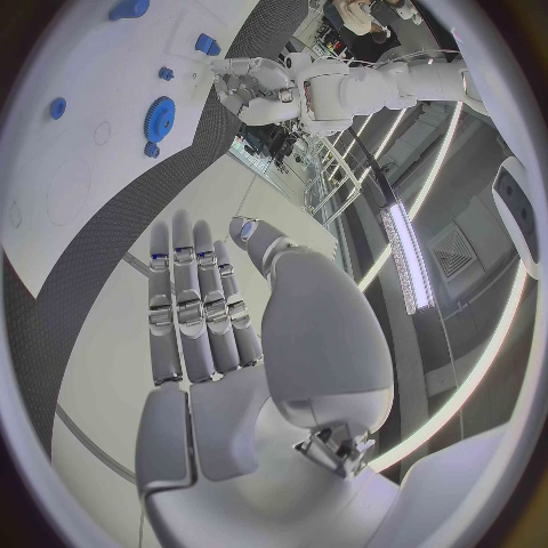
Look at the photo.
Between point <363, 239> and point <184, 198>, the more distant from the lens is point <363, 239>.
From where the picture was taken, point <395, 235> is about 47cm away.
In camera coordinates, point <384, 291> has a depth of 175cm.
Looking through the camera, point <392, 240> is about 48cm away.
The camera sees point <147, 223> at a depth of 29cm.
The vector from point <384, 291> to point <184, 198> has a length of 248cm.
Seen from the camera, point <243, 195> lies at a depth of 124cm.
